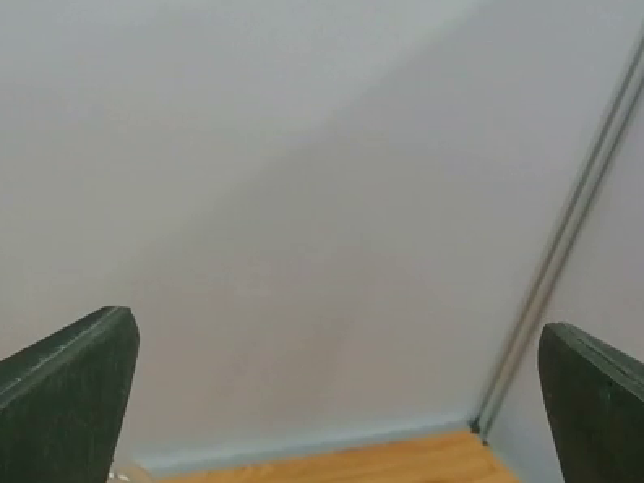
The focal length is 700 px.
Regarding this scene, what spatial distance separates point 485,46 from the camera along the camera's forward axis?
0.831 m

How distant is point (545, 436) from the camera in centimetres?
107.1

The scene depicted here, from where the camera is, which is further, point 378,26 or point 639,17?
point 639,17

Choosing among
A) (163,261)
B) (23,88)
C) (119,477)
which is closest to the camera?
(119,477)

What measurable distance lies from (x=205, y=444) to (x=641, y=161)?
0.700m

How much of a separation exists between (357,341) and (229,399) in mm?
189

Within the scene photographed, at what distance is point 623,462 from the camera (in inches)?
4.01

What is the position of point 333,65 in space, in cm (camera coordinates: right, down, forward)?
(1.2, -18.6, 74.0)

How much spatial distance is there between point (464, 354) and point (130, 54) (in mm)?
689

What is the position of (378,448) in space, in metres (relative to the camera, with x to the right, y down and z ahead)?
(0.082, 0.298, 1.007)

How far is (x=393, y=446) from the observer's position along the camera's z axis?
3.355ft

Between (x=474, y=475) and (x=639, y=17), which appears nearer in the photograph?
(x=639, y=17)

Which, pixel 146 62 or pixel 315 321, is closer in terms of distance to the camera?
pixel 146 62

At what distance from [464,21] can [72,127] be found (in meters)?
0.448

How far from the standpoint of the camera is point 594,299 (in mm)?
1011

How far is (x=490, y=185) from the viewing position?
94.3 cm

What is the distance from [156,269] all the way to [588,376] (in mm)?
666

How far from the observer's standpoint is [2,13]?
0.567 m

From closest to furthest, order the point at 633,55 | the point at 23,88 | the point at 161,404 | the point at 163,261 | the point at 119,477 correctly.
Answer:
1. the point at 119,477
2. the point at 23,88
3. the point at 163,261
4. the point at 161,404
5. the point at 633,55

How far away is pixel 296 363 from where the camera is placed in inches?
35.84

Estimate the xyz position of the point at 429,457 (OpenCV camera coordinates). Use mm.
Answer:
(157, 316, 1019)

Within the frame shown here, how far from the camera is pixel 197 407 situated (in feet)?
2.826

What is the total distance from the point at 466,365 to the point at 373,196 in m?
0.391
